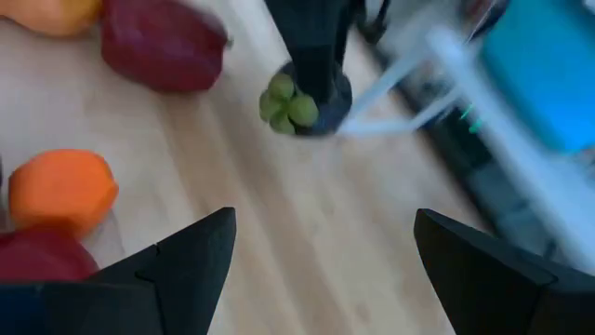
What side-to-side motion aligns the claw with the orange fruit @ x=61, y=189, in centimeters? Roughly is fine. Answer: 12 left
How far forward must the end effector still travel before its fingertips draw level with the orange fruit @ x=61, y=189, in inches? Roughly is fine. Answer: 1
